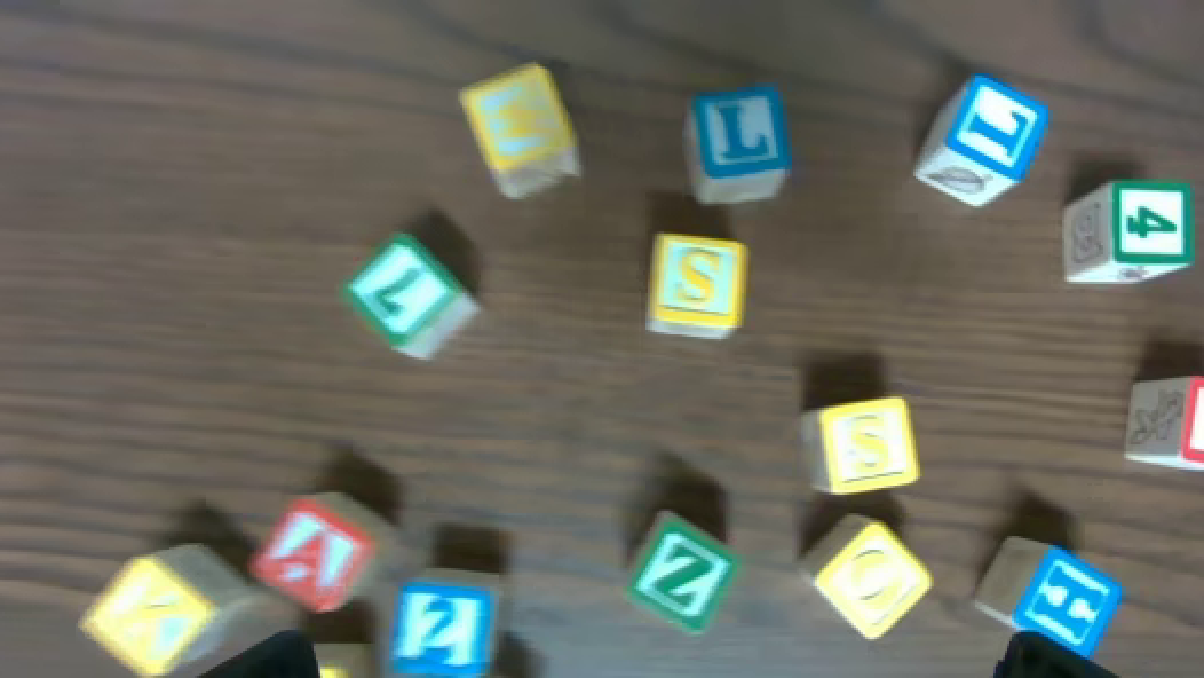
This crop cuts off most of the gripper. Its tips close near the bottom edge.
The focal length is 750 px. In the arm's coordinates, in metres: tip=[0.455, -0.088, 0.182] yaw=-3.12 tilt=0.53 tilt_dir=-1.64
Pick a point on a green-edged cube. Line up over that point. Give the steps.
Green-edged cube: pixel (687, 564)
Spot straight below the gripper: (620, 539)
Offset right in the picture: about 0.022 m
Offset up in the picture: about -0.005 m
Picture right, in the arm's axes = (cos(yaw), sin(yaw)) = (cos(-3.12), sin(-3.12)) = (-1.000, -0.022)
Picture up, in the arm's axes = (-sin(yaw), cos(yaw)) = (0.022, -1.000)
Move = offset right * picture right + offset up * picture up = 0.022 * (-1.000, -0.022) + (-0.005) * (0.022, -1.000) = (-0.022, 0.005) m
Target = tip + move = (0.455, -0.088) + (-0.022, 0.005) = (0.433, -0.083) m
Distance to move = sqrt((-0.022)^2 + 0.005^2) = 0.023 m
Lined up to begin with (within 0.02 m)? 0.023 >= 0.02, so no
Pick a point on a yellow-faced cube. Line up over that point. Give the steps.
Yellow-faced cube: pixel (699, 264)
Spot straight below the gripper: (620, 539)
Offset right in the picture: about 0.025 m
Offset up in the picture: about 0.096 m
Picture right, in the arm's axes = (cos(yaw), sin(yaw)) = (cos(-3.12), sin(-3.12)) = (-1.000, -0.022)
Picture up, in the arm's axes = (-sin(yaw), cos(yaw)) = (0.022, -1.000)
Move = offset right * picture right + offset up * picture up = 0.025 * (-1.000, -0.022) + 0.096 * (0.022, -1.000) = (-0.023, -0.097) m
Target = tip + move = (0.455, -0.088) + (-0.023, -0.097) = (0.432, -0.185) m
Distance to move = sqrt((-0.023)^2 + (-0.097)^2) = 0.100 m
Lined up to begin with (within 0.02 m)? 0.100 >= 0.02, so no
